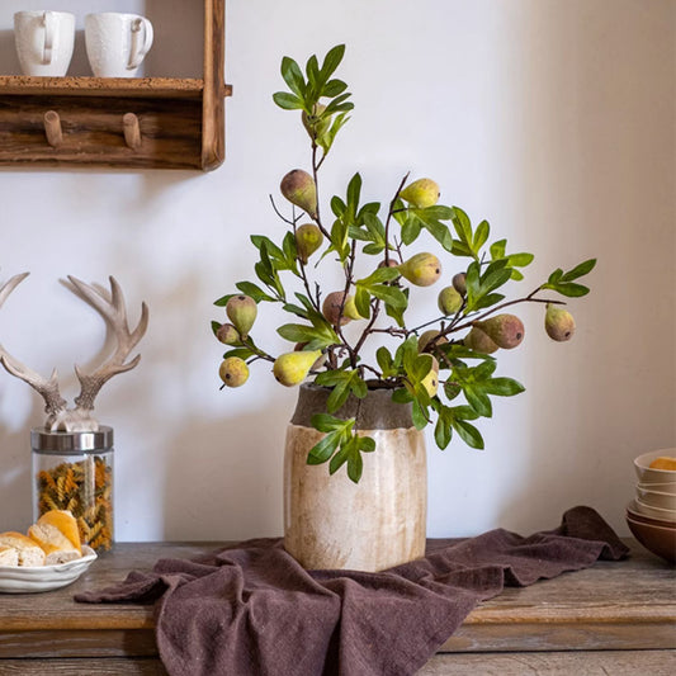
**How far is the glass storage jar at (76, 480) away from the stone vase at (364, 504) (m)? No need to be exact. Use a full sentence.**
The estimated distance from the stone vase at (364, 504) to the glass storage jar at (76, 480) is 0.4 m.

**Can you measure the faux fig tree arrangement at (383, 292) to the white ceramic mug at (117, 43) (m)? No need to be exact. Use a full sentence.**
The distance of the faux fig tree arrangement at (383, 292) from the white ceramic mug at (117, 43) is about 0.6 m.

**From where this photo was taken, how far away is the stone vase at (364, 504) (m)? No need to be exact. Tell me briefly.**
The depth of the stone vase at (364, 504) is 1.9 m.

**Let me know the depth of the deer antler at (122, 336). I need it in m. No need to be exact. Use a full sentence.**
The camera is separated from the deer antler at (122, 336) by 2.2 m.

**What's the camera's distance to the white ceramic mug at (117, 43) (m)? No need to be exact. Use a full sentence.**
The camera is separated from the white ceramic mug at (117, 43) by 2.1 m.

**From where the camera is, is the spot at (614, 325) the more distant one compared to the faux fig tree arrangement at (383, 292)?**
yes

